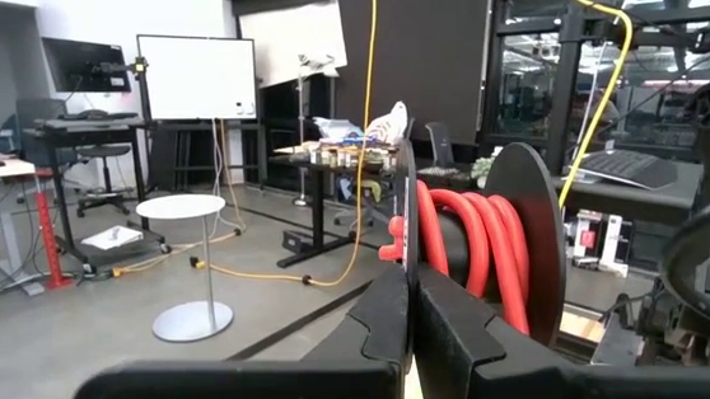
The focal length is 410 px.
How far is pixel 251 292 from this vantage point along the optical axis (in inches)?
104.90

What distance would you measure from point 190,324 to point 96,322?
542 millimetres

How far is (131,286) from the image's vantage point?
2.68 m

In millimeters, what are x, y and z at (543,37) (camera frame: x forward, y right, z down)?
(3223, 1482, -1271)

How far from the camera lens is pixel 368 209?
3.80m

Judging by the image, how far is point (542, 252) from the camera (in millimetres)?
110

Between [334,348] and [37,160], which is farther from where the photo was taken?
[37,160]

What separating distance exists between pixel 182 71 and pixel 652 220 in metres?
4.18

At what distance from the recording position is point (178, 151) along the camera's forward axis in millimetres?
4744

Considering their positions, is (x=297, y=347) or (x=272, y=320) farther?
(x=272, y=320)

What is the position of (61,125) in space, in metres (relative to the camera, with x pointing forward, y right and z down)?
(2.696, -1.903, -0.481)

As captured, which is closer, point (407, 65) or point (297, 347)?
point (297, 347)

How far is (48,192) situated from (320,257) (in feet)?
6.82

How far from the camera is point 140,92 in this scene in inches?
115.29

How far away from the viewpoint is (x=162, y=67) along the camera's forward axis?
3.94m

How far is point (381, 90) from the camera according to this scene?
3.74m

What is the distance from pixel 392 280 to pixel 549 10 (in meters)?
3.68

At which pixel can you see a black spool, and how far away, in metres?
(543, 235), 0.109 metres
